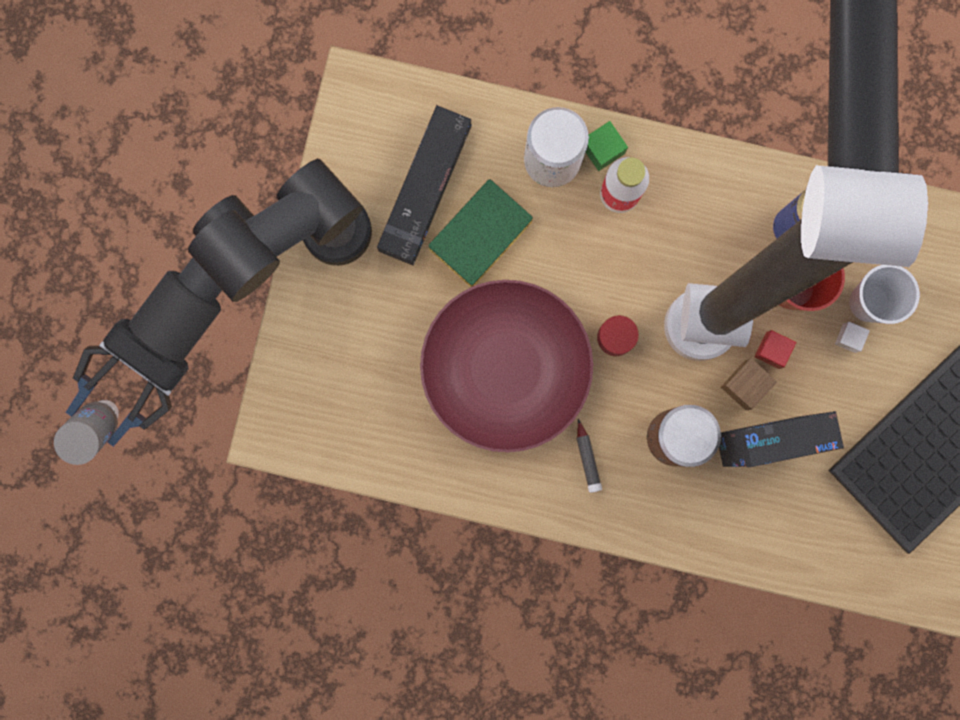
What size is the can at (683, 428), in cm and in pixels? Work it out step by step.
Actual size ≈ 6.5 cm
Edge pixels: (683, 405), (683, 466)
Size in pixels = 466 - 405 = 61 px
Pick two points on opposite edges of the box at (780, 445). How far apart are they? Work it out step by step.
Actual size ≈ 4.0 cm
Edge pixels: (776, 421), (783, 460)
Size in pixels = sqrt((783 - 776)^2 + (460 - 421)^2) = 40 px
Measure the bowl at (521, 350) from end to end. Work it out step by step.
Actual size ≈ 19.4 cm
Edge pixels: (445, 426), (567, 305)
Size in pixels = sqrt((567 - 445)^2 + (426 - 305)^2) = 172 px
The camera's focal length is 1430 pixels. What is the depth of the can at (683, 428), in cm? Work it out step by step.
Depth = focal length * actual size / size in pixels = 1430 * 6.5 / 61 = 152.4 cm
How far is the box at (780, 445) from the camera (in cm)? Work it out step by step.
Depth = focal length * actual size / size in pixels = 1430 * 4.0 / 40 = 143.0 cm
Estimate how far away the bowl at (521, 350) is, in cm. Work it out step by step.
Depth = focal length * actual size / size in pixels = 1430 * 19.4 / 172 = 161.3 cm
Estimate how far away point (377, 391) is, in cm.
164.8
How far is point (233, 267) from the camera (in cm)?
136.1
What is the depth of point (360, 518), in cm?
255.4
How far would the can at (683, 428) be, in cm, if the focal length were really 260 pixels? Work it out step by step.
Depth = focal length * actual size / size in pixels = 260 * 6.5 / 61 = 27.7 cm
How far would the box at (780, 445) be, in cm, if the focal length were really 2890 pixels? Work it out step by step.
Depth = focal length * actual size / size in pixels = 2890 * 4.0 / 40 = 289.0 cm
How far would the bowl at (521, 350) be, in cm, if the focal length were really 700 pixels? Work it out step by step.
Depth = focal length * actual size / size in pixels = 700 * 19.4 / 172 = 79.0 cm
